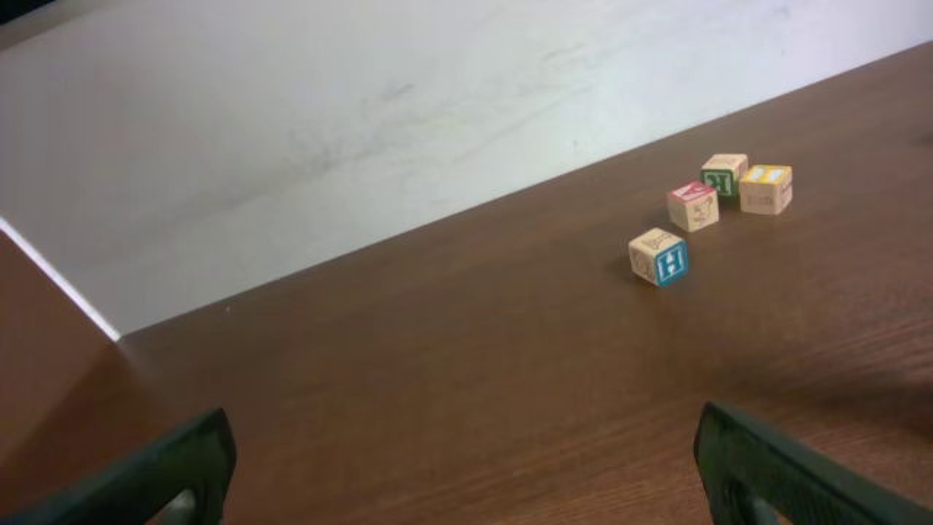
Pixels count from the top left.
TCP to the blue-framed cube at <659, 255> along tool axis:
10 inches.
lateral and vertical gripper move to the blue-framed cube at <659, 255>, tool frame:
Right 6 inches / down 3 inches.
